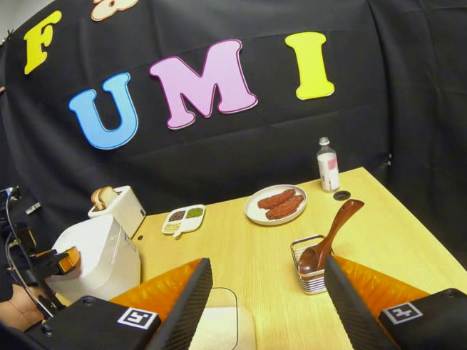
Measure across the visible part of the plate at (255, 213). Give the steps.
Actual span ~ 19.9 cm
Edges: (244, 205), (305, 205)
Span in pixels = 305 - 244 = 61 px
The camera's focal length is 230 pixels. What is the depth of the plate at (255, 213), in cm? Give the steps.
Distance = focal length * actual span / span in pixels = 230 * 19.9 / 61 = 75.0 cm
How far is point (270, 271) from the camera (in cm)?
46.0
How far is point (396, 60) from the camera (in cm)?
77.3
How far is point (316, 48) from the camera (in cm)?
78.3
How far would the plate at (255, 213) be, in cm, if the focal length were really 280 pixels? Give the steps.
Distance = focal length * actual span / span in pixels = 280 * 19.9 / 61 = 91.3 cm
